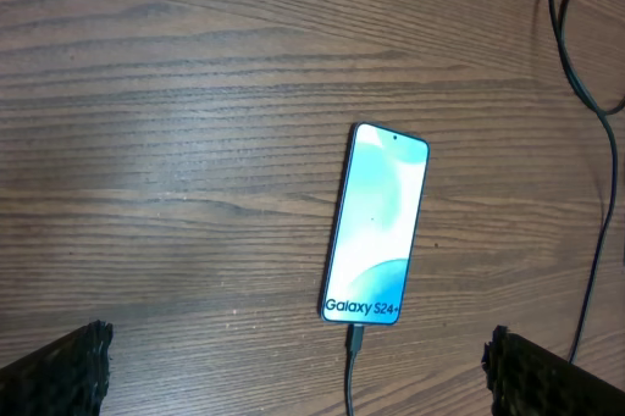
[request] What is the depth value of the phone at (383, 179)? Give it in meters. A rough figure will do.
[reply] 0.32 meters
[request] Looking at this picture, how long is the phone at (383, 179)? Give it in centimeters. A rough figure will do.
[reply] 16 centimeters
